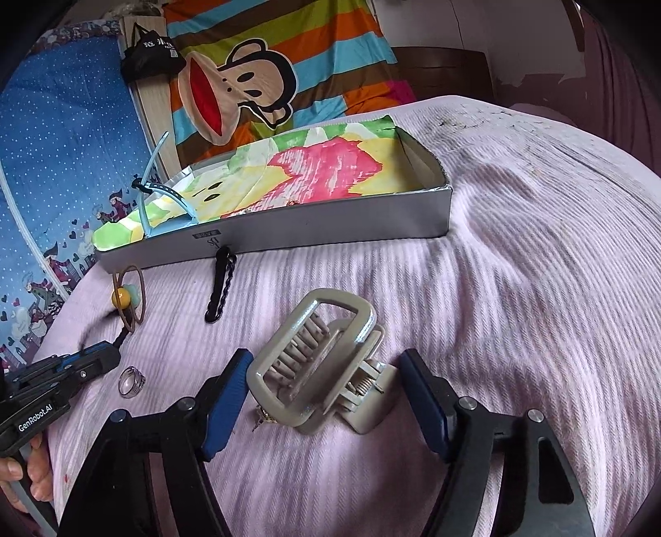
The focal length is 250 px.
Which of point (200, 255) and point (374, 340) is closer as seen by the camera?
point (374, 340)

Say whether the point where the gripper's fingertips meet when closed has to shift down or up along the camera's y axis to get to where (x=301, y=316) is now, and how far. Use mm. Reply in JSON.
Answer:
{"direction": "up", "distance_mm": 24}

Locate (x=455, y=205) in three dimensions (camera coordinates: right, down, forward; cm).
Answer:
(9.5, -6.1, 16.3)

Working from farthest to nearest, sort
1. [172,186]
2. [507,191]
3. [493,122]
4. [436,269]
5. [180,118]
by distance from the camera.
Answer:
[180,118]
[172,186]
[493,122]
[507,191]
[436,269]

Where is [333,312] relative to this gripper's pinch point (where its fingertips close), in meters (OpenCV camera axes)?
(0.002, -0.025, -0.006)

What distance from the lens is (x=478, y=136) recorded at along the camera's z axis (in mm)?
237

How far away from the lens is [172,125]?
99.2 centimetres

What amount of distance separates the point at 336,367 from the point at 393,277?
0.057 meters

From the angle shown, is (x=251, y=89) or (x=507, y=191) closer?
(x=507, y=191)

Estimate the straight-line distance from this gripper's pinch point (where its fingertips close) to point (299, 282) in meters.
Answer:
0.047

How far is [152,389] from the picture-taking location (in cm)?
11.1

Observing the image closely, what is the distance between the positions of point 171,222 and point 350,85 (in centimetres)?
128.8

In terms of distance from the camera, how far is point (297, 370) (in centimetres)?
10.5

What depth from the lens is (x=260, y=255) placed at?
17.1cm

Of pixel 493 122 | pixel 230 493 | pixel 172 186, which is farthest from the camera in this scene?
pixel 172 186

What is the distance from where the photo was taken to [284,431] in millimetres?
95

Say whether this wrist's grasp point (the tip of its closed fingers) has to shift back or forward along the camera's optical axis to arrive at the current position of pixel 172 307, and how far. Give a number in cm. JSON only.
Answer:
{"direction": "forward", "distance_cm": 2.5}

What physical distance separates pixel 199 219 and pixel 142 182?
0.299ft

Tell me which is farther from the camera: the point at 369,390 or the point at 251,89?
the point at 251,89

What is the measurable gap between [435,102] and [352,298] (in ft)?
1.565

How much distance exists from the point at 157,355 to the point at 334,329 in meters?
0.112

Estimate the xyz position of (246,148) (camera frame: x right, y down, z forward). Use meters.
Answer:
(-0.124, -0.215, 0.338)

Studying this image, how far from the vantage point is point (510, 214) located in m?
0.131

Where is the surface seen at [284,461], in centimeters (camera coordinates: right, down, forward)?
(-1.7, 7.0, 8.5)

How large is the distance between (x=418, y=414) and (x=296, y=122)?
4.347 ft

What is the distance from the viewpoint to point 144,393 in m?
0.109

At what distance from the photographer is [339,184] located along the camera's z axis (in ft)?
0.770
